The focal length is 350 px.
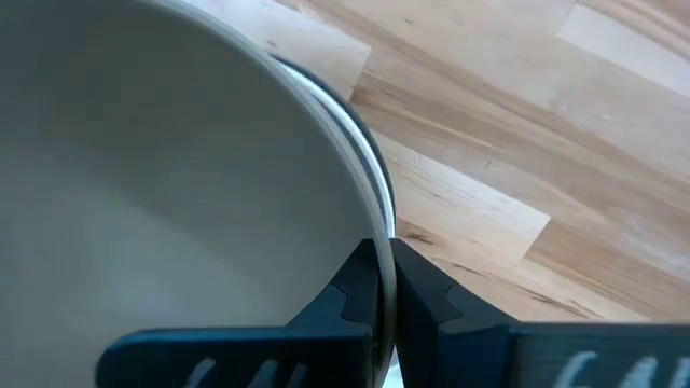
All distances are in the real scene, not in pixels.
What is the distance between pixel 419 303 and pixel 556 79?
177mm

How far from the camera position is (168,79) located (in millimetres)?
105

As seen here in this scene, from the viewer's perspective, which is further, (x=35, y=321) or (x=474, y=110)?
(x=474, y=110)

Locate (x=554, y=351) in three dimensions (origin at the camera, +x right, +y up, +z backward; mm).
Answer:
(20, -16, -35)

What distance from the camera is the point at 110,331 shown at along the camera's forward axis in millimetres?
134

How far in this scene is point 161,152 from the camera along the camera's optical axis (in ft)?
0.388

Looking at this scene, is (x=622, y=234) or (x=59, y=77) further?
(x=622, y=234)

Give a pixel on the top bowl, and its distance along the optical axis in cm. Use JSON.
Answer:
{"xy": [162, 194], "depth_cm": 12.4}

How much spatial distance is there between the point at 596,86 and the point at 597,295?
13.3 centimetres

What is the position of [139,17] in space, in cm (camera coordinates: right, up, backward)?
(-5.8, 4.9, -9.5)

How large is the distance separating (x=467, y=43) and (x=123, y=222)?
0.185 meters

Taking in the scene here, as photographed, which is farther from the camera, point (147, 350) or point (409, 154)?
point (409, 154)

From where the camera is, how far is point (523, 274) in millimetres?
229

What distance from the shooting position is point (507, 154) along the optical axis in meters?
0.206

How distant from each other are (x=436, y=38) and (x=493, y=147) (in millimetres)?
70

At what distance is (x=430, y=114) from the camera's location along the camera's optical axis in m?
0.206

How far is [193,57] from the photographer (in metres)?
0.098

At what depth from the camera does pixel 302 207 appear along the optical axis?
11.1 centimetres
